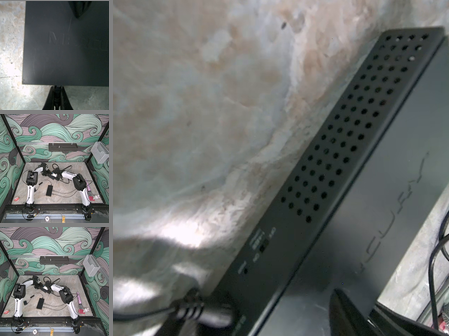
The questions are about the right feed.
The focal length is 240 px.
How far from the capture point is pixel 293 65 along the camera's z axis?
0.086m

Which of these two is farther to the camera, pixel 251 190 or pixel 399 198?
pixel 399 198

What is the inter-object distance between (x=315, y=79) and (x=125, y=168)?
0.240 ft

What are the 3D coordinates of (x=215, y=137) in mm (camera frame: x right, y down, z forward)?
(-22, -9, 76)

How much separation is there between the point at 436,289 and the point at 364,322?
43.9cm

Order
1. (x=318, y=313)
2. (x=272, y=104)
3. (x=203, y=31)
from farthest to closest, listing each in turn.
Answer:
1. (x=318, y=313)
2. (x=272, y=104)
3. (x=203, y=31)

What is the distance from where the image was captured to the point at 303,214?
0.094 m

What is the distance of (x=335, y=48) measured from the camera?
0.096 m

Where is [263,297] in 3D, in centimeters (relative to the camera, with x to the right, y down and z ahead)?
(-0.7, 4.5, 8.8)

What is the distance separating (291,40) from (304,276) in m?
0.081

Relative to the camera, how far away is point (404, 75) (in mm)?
98

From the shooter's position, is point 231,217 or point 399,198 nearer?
point 231,217

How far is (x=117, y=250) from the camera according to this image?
0.069 meters

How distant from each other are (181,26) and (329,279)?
0.102 meters

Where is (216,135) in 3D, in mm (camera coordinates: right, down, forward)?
(-21, -10, 76)

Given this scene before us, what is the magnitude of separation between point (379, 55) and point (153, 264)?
0.118 meters

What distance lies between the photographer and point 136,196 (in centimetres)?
6.7

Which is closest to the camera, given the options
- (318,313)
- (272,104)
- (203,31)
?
(203,31)

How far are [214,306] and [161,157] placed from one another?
2.12 inches

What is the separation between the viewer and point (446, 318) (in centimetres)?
51.2

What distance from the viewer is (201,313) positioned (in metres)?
0.082

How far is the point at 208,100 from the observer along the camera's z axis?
0.071 metres
